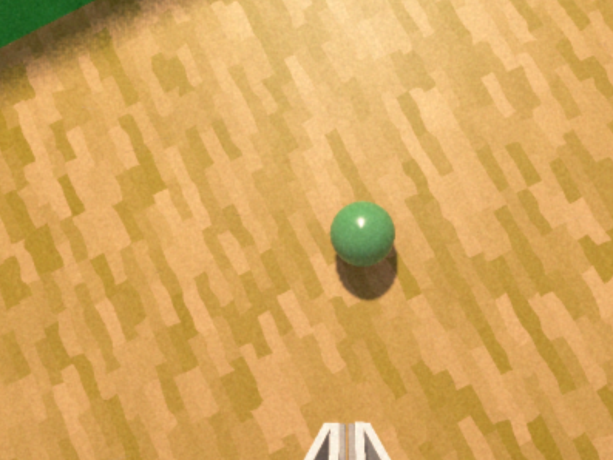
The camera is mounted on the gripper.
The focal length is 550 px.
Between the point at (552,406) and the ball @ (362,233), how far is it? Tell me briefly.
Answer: Measured point to point, the ball @ (362,233) and the point at (552,406) are 15.6 centimetres apart.
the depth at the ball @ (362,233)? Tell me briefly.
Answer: Measured from the camera, the ball @ (362,233) is 31.2 centimetres away.
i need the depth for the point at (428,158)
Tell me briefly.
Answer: The point at (428,158) sits 35.2 centimetres from the camera.
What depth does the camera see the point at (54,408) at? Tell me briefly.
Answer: The camera sees the point at (54,408) at a depth of 36.6 centimetres.
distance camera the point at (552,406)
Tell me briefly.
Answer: The camera sees the point at (552,406) at a depth of 32.2 centimetres.
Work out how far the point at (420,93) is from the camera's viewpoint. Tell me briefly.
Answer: The point at (420,93) lies at roughly 35.8 centimetres from the camera.
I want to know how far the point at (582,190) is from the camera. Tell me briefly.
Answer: The point at (582,190) lies at roughly 33.5 centimetres from the camera.
